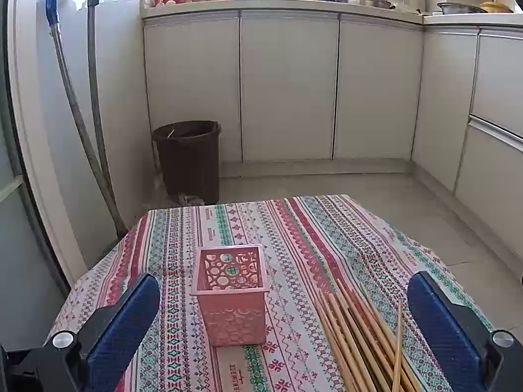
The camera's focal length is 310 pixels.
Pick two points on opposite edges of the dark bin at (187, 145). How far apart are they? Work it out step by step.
True span ≈ 21.5 cm
Edges: (159, 161), (218, 162)
Apparent span = √((218 − 159)² + (162 − 161)²) = 59 px
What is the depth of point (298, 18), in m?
1.085
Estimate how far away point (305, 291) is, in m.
0.418
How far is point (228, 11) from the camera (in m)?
1.044
